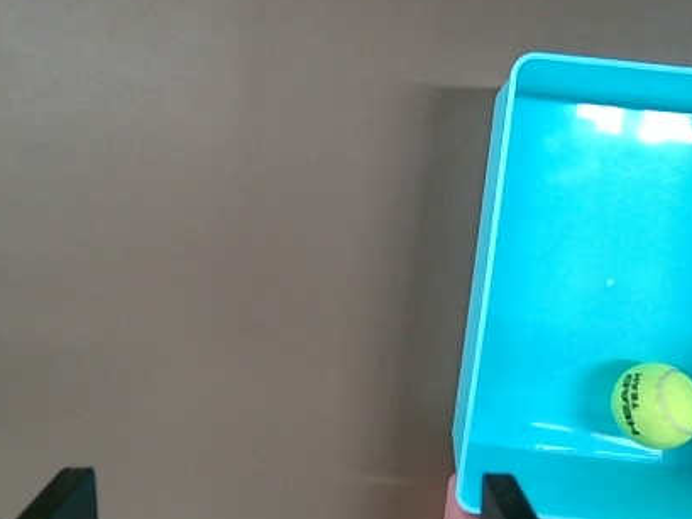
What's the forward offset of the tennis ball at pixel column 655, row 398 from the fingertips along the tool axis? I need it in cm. 31.0 centimetres
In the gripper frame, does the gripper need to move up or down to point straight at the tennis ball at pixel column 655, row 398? down
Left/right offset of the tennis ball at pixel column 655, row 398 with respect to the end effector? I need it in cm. 25.0 centimetres to the right
